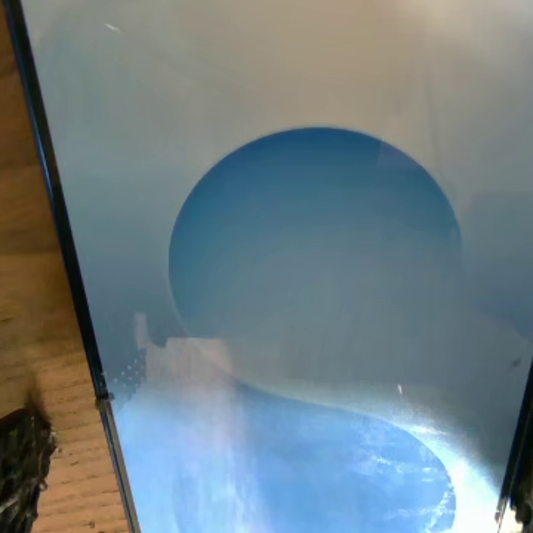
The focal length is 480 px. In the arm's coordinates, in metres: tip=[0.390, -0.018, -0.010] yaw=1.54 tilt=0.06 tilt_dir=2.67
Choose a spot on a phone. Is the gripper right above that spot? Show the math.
Phone: pixel (317, 156)
Where the gripper would land: (279, 437)
Offset right in the image ≈ 0.005 m
Offset up in the image ≈ 0.056 m
Image right, in the arm's axes = (cos(yaw), sin(yaw)) = (cos(1.54), sin(1.54)) = (0.031, 1.000)
Image up, in the arm's axes = (-sin(yaw), cos(yaw)) = (-1.000, 0.031)
Move = offset right × image right + offset up × image up = 0.005 × (0.031, 1.000) + 0.056 × (-1.000, 0.031) = (-0.056, 0.007) m
Target = tip + move = (0.390, -0.018) + (-0.056, 0.007) = (0.334, -0.011) m
Distance to move = √((-0.056)² + 0.007²) = 0.056 m
Lined up (within 0.02 m)? 0.056 ≥ 0.02, so no
